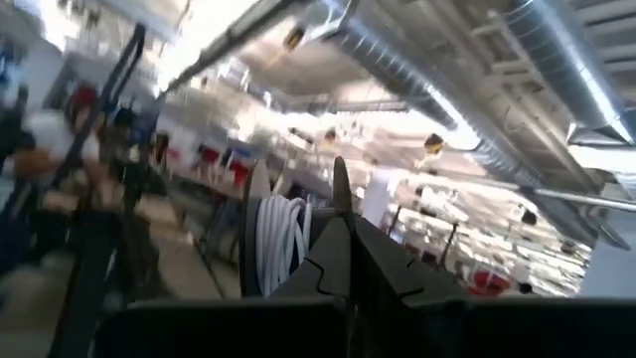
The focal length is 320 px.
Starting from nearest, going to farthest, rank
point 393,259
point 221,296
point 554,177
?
point 393,259 < point 221,296 < point 554,177

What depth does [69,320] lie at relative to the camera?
50.1 centimetres

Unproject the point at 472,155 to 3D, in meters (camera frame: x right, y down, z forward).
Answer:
(1.876, -0.243, 3.821)

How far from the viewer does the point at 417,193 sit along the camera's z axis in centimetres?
498.1

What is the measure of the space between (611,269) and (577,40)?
391.0cm

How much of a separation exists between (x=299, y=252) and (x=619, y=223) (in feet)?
18.546

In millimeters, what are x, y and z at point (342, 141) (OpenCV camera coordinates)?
(433, -572, 5361)

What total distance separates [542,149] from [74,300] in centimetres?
426.9

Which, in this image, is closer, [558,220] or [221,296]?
[221,296]

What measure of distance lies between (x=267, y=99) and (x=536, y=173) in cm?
388.9

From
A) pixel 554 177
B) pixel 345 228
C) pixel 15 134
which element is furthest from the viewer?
pixel 554 177

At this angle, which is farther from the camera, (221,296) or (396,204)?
(396,204)

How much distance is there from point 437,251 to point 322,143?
2453mm

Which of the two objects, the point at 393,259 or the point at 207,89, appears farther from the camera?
the point at 207,89

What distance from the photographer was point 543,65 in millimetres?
2024

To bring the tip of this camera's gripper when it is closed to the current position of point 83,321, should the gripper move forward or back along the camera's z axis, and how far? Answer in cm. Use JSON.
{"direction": "forward", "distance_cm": 39.8}

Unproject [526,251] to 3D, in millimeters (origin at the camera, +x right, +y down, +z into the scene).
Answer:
(3279, 1176, 4943)

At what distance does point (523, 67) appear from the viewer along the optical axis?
2630mm

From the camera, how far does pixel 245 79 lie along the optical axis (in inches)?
196.96

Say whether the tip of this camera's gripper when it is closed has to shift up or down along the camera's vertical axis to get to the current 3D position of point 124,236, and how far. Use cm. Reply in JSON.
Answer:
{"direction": "down", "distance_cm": 8.9}

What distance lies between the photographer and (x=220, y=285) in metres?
3.760

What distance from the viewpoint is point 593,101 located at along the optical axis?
82.54 inches

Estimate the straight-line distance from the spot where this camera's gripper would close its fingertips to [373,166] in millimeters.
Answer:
5303

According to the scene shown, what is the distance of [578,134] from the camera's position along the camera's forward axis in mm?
2440

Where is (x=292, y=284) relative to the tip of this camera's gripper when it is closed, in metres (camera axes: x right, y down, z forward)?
(-0.015, 0.002, -0.049)

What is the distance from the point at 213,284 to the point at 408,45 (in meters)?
3.272

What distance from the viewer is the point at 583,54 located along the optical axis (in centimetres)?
188.2
